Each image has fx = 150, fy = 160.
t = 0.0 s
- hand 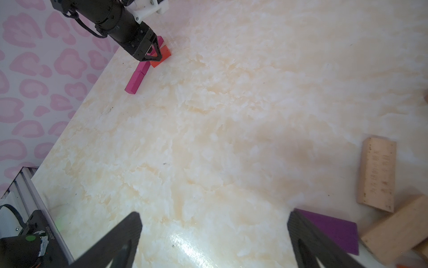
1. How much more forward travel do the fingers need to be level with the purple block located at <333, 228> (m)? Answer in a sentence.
The along-axis distance from the fingertips to the purple block located at <333, 228> works out to 0.044 m.
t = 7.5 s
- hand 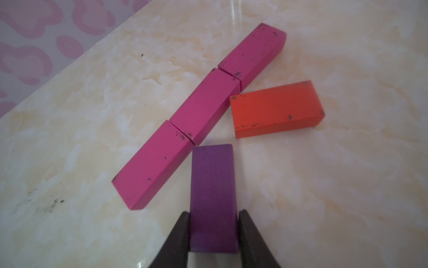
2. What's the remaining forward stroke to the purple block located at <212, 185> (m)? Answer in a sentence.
In the gripper's forward direction, the gap from the tips to the purple block located at <212, 185> measures 0.008 m.
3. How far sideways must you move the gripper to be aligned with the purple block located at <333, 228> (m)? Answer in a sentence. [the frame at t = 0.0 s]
The TCP must translate sideways to align with the purple block located at <333, 228>, by 0.135 m to the right.
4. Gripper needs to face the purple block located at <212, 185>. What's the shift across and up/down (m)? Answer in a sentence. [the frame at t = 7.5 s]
Before approaching the purple block located at <212, 185>, the arm must first move 0.001 m to the left and 0.019 m up.
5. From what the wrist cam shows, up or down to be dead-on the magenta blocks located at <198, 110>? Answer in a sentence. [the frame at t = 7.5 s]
To be aimed dead at the magenta blocks located at <198, 110>, I should move in my camera view up.
